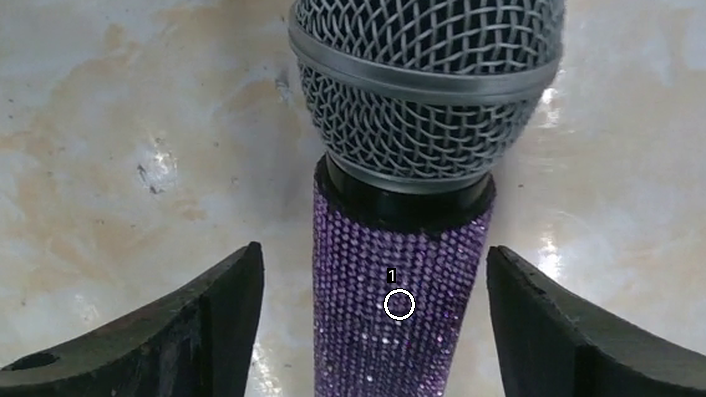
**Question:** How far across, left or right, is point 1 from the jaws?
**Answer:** Right by 0.6 centimeters.

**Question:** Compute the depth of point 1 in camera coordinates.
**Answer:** 12.2 centimeters.

